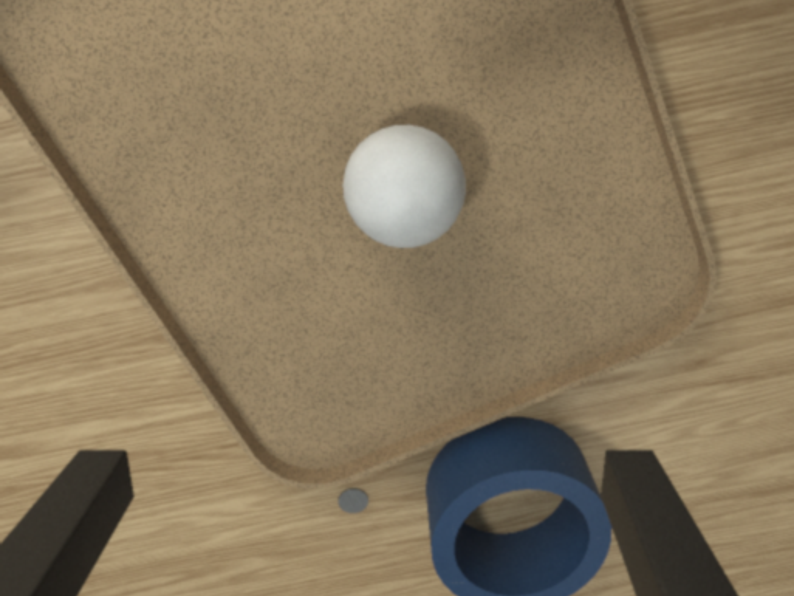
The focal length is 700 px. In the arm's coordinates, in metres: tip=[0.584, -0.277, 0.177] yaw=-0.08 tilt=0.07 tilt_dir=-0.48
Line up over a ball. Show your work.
Ball: at (404, 186)
Going straight down, the gripper lands at: (373, 188)
Gap right in the picture ≈ 0.013 m
Gap up in the picture ≈ 0.002 m
Picture right, in the arm's axes = (cos(yaw), sin(yaw)) = (cos(-0.08), sin(-0.08)) = (0.997, -0.080)
Picture up, in the arm's axes = (-sin(yaw), cos(yaw)) = (0.080, 0.997)
Move = gap right · picture right + gap up · picture up = 0.013 · (0.997, -0.080) + 0.002 · (0.080, 0.997) = (0.013, 0.001) m
Goal = tip + move = (0.584, -0.277) + (0.013, 0.001) = (0.597, -0.276) m
Distance to move = √(0.013² + 0.001²) = 0.013 m
Already lined up (within 0.02 m)? 0.013 < 0.02, so yes
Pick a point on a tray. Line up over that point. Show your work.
Tray: at (319, 34)
Going straight down, the gripper lands at: (373, 188)
Gap right in the picture ≈ -0.024 m
Gap up in the picture ≈ 0.059 m
Picture right, in the arm's axes = (cos(yaw), sin(yaw)) = (cos(-0.08), sin(-0.08)) = (0.997, -0.080)
Picture up, in the arm's axes = (-sin(yaw), cos(yaw)) = (0.080, 0.997)
Move = gap right · picture right + gap up · picture up = -0.024 · (0.997, -0.080) + 0.059 · (0.080, 0.997) = (-0.019, 0.061) m
Goal = tip + move = (0.584, -0.277) + (-0.019, 0.061) = (0.565, -0.216) m
Distance to move = √((-0.019)² + 0.061²) = 0.064 m
Already lined up (within 0.02 m)? 0.064 ≥ 0.02, so no
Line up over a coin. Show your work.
Coin: at (353, 500)
Going straight down, the gripper lands at: (373, 188)
Gap right in the picture ≈ -0.017 m
Gap up in the picture ≈ -0.214 m
Picture right, in the arm's axes = (cos(yaw), sin(yaw)) = (cos(-0.08), sin(-0.08)) = (0.997, -0.080)
Picture up, in the arm's axes = (-sin(yaw), cos(yaw)) = (0.080, 0.997)
Move = gap right · picture right + gap up · picture up = -0.017 · (0.997, -0.080) + (-0.214) · (0.080, 0.997) = (-0.034, -0.212) m
Goal = tip + move = (0.584, -0.277) + (-0.034, -0.212) = (0.550, -0.489) m
Distance to move = √((-0.034)² + (-0.212)²) = 0.215 m
Already lined up (within 0.02 m)? 0.215 ≥ 0.02, so no
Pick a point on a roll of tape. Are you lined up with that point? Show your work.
Roll of tape: at (527, 553)
Going straight down, the gripper lands at: (373, 188)
Gap right in the picture ≈ 0.089 m
Gap up in the picture ≈ -0.245 m
Picture right, in the arm's axes = (cos(yaw), sin(yaw)) = (cos(-0.08), sin(-0.08)) = (0.997, -0.080)
Picture up, in the arm's axes = (-sin(yaw), cos(yaw)) = (0.080, 0.997)
Move = gap right · picture right + gap up · picture up = 0.089 · (0.997, -0.080) + (-0.245) · (0.080, 0.997) = (0.069, -0.251) m
Goal = tip + move = (0.584, -0.277) + (0.069, -0.251) = (0.653, -0.528) m
Distance to move = √(0.069² + (-0.251)²) = 0.260 m
Lined up (within 0.02 m)? 0.260 ≥ 0.02, so no
